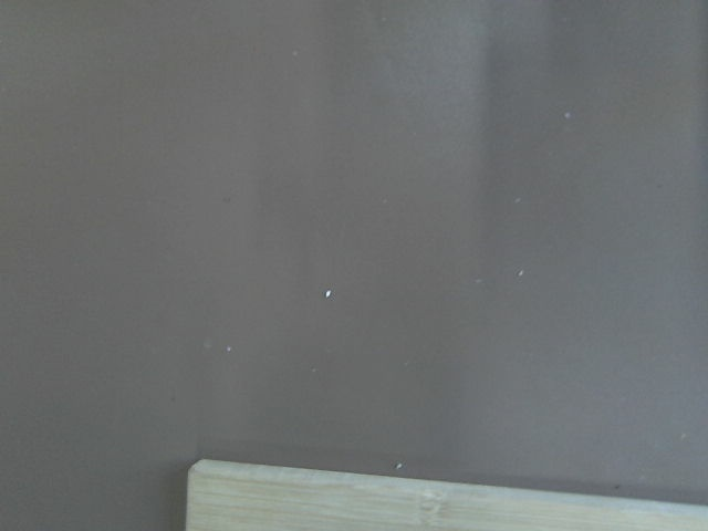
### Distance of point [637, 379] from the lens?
29 cm

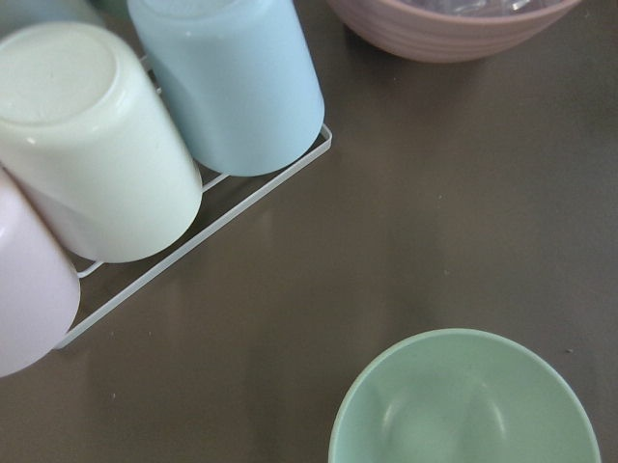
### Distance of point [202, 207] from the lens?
30 cm

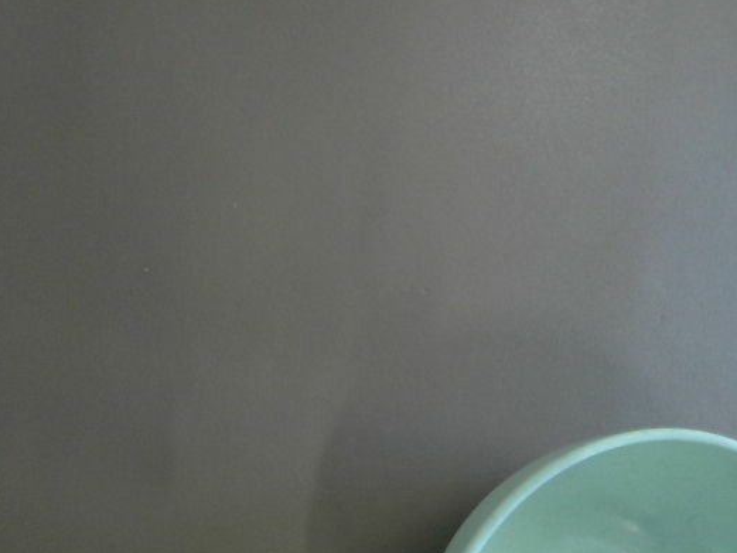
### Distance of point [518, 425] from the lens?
22 cm

